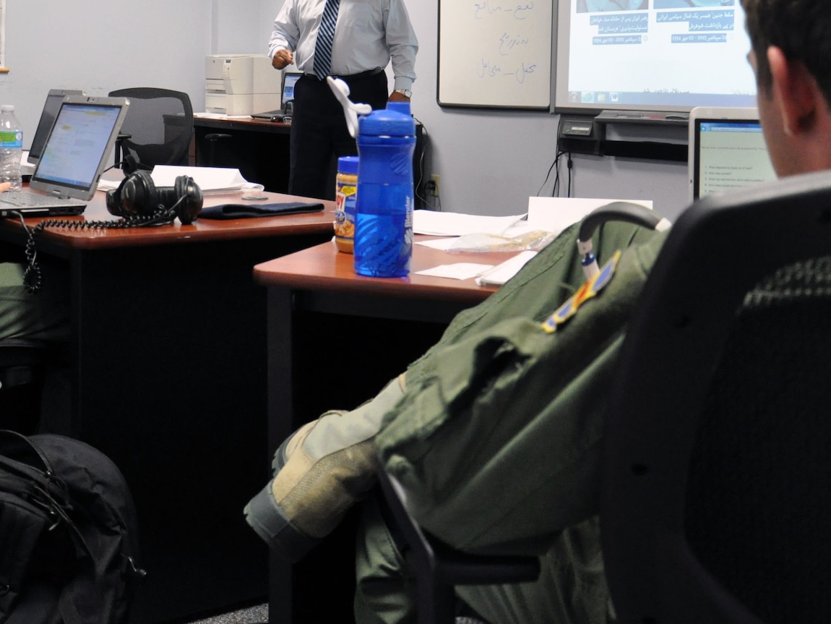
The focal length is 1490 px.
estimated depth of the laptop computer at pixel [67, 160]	3.37 metres
